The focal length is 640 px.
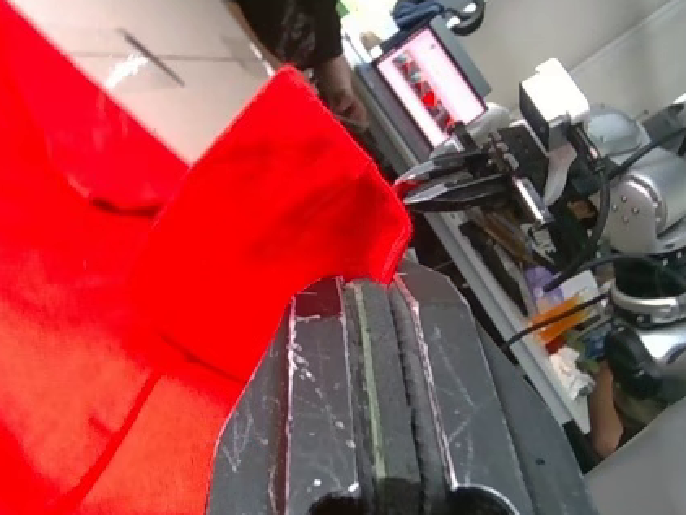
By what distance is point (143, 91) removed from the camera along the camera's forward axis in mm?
469

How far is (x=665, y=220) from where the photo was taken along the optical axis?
1.380ft

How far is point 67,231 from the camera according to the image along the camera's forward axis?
26.1 centimetres

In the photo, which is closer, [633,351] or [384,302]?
[384,302]

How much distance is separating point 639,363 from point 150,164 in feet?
1.163

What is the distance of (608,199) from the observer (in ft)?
1.389

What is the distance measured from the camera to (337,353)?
7.0cm

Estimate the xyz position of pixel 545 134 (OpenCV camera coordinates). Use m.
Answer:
(0.126, -0.078, 0.407)

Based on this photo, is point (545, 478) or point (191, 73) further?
point (191, 73)

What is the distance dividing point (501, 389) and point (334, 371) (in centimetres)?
1.7

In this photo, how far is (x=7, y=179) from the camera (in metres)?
0.261

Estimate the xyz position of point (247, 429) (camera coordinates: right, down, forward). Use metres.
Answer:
(-0.010, 0.017, 0.064)

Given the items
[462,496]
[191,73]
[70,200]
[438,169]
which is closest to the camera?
[462,496]

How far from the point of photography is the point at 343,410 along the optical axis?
2.51 inches

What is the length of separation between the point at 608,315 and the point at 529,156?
161 millimetres

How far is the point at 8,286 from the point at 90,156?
0.117 metres

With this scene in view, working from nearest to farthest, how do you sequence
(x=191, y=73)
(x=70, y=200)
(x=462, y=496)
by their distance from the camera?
(x=462, y=496) → (x=70, y=200) → (x=191, y=73)

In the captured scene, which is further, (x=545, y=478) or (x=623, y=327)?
(x=623, y=327)

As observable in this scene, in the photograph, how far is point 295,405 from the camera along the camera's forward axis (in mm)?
64

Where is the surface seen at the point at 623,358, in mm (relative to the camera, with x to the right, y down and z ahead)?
(200, 72, 466)

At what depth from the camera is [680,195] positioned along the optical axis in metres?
0.420

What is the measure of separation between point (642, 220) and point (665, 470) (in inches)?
7.78

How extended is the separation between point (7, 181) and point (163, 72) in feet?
0.910
